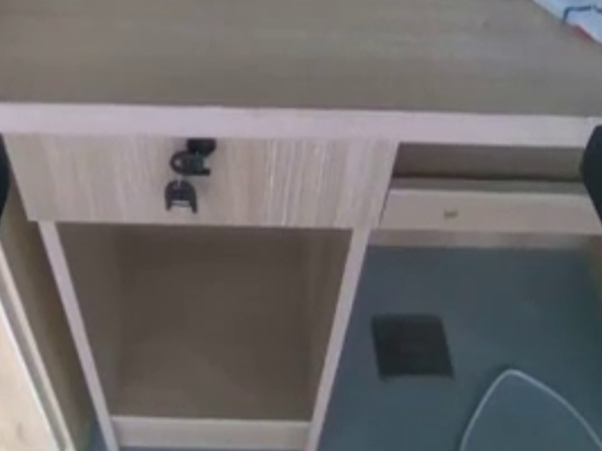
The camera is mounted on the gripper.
Question: From where this photo was taken, how far away is point (373,395)? Measure in centimetres. No need to be exact.
Answer: 110

Question: Judging from the image, how far is point (573,224) from point (391,131)? Measure in centimetres. No need to be exact.
Answer: 21

Question: I wonder if point (111,152) is further away from the camera than point (573,224).
Answer: No.

